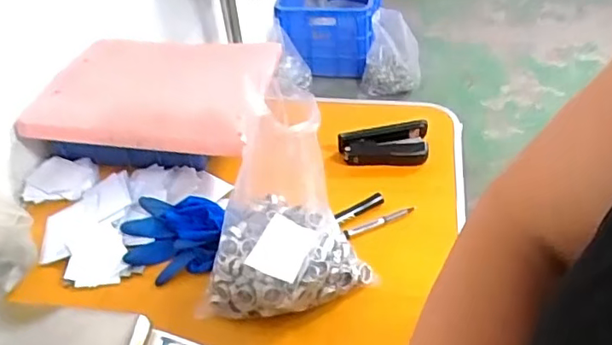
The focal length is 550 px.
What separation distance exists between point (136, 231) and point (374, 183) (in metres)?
0.315

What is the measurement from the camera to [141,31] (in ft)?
4.055

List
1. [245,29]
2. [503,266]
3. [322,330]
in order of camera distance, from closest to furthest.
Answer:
[503,266] → [322,330] → [245,29]

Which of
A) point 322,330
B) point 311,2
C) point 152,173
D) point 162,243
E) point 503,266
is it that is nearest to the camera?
point 503,266

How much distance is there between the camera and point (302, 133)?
0.493 meters

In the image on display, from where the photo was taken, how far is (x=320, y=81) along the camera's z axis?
6.403ft

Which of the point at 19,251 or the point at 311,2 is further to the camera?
the point at 311,2

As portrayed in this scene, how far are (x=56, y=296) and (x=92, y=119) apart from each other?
0.221 meters

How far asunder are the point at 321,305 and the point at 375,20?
129.5cm

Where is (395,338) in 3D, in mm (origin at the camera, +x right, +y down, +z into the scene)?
(96, 179, 598)

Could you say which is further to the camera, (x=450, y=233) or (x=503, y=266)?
(x=450, y=233)

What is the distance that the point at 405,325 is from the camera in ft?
1.982

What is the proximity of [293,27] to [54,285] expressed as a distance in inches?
51.71

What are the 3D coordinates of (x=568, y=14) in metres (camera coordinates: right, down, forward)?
(1.105, -0.665, 2.322)

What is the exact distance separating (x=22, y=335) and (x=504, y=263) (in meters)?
0.424

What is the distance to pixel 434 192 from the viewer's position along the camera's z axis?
2.376ft

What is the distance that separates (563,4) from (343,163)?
79.08 inches

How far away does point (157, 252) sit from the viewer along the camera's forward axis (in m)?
0.671

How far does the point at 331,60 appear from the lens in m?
1.929

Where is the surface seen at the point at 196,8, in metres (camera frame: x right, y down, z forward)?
(-0.237, -0.355, 1.195)

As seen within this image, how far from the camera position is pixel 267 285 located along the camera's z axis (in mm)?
579

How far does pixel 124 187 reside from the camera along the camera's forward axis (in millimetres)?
734

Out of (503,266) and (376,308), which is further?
(376,308)
